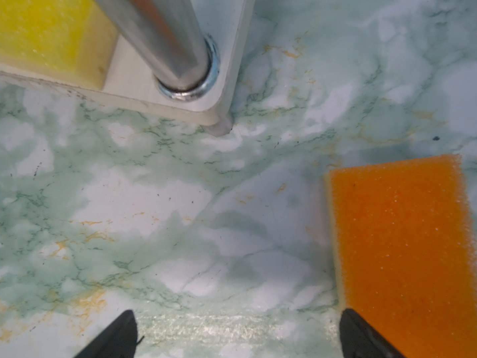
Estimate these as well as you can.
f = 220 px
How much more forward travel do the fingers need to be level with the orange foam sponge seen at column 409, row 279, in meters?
0.027 m.
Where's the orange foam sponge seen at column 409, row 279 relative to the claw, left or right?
Right.
